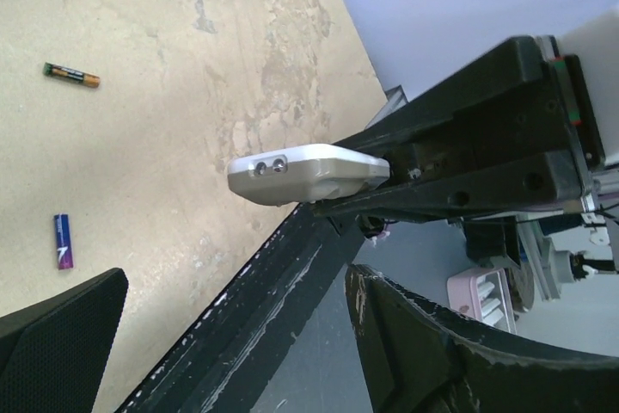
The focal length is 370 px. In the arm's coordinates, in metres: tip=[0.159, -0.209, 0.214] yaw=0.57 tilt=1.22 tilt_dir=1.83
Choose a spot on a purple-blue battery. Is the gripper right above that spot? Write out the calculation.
Purple-blue battery: pixel (60, 218)
Where the gripper would land: (84, 289)
Error right in the image ≈ -0.027 m
Error up in the image ≈ 0.052 m
Image right, in the arm's axes = (cos(yaw), sin(yaw)) = (cos(0.57), sin(0.57)) = (0.842, 0.540)
Image up, in the arm's axes = (-sin(yaw), cos(yaw)) = (-0.540, 0.842)
Move = error right × image right + error up × image up = -0.027 × (0.842, 0.540) + 0.052 × (-0.540, 0.842) = (-0.051, 0.029) m
Target = tip + move = (0.159, -0.209) + (-0.051, 0.029) = (0.108, -0.180) m
Length of the move = √((-0.051)² + 0.029²) = 0.059 m
Lined up (within 0.02 m)? 0.059 ≥ 0.02, so no
